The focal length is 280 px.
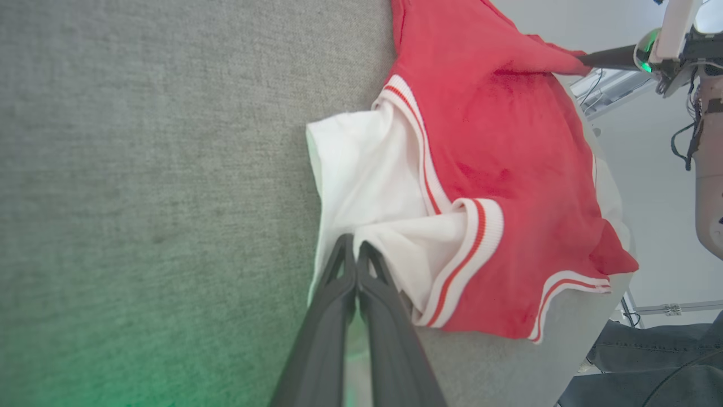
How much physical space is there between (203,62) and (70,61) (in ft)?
0.115

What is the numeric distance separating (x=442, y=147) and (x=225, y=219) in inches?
4.32

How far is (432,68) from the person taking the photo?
0.514 ft

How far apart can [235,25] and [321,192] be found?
7.4 cm

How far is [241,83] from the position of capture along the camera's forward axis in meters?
0.100

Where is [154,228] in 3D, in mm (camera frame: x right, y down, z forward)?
(-55, 9, 74)

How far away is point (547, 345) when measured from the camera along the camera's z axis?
18.2cm

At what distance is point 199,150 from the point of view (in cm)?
8.6

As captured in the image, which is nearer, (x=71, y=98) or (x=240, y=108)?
(x=71, y=98)

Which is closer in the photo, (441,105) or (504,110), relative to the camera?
(441,105)

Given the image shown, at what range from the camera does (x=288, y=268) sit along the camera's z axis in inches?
3.62

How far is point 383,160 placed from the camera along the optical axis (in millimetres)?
116

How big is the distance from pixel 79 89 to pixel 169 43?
31mm

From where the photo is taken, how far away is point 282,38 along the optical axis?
0.384 feet

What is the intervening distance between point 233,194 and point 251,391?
5.8cm

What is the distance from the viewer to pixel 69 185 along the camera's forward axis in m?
0.066

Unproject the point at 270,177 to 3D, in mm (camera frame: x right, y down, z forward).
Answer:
(-31, -6, 96)

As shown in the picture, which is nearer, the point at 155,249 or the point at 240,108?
the point at 155,249

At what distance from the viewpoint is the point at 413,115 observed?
127 millimetres

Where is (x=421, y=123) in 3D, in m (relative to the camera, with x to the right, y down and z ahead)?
(0.029, -0.034, 0.130)

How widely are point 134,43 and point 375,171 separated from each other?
0.296 feet

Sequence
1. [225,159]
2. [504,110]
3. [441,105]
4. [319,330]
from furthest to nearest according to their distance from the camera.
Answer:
[504,110]
[441,105]
[225,159]
[319,330]

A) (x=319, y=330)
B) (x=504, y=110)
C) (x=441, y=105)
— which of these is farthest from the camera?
(x=504, y=110)
